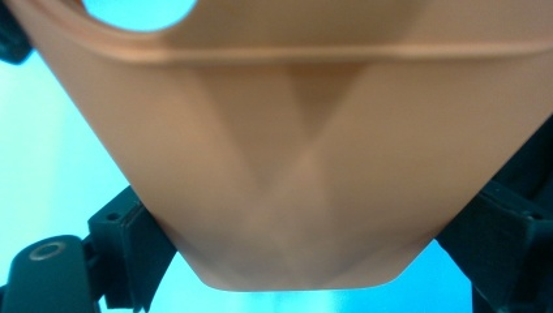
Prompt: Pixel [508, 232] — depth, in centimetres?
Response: 6.1 centimetres

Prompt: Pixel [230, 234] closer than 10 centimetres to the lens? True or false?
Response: True

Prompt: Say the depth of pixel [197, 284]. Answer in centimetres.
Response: 15.9 centimetres

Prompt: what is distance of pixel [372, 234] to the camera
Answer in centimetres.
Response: 7.7 centimetres

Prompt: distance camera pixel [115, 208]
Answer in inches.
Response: 2.7 inches

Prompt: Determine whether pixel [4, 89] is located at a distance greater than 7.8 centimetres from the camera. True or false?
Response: True

